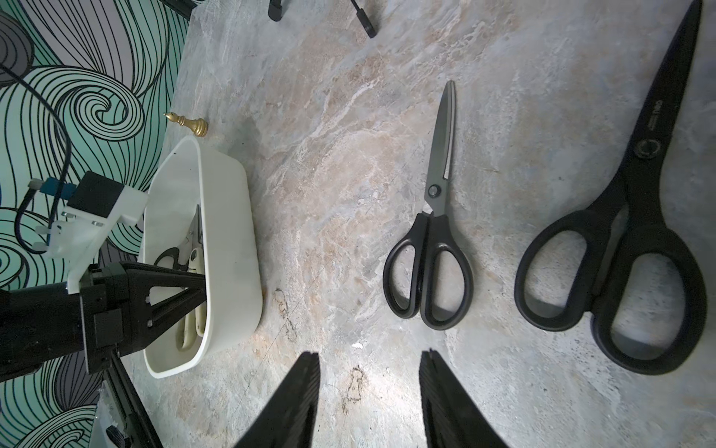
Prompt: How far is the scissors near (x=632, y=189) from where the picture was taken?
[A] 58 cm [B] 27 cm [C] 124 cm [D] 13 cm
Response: D

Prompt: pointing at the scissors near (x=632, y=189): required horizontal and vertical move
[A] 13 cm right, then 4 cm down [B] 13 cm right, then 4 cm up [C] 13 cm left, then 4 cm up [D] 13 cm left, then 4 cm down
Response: B

